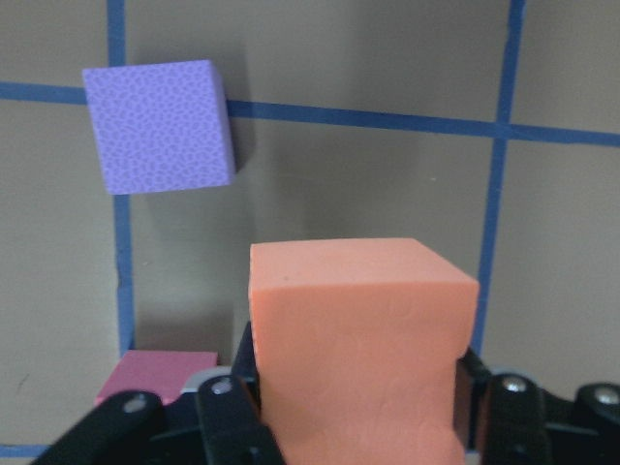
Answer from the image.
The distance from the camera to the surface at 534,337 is 13.0 in.
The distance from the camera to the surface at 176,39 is 10.4 in.
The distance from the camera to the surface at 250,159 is 11.2 in.
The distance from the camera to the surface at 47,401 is 12.0 in.
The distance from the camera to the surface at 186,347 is 12.0 in.
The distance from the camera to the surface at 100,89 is 8.1 in.
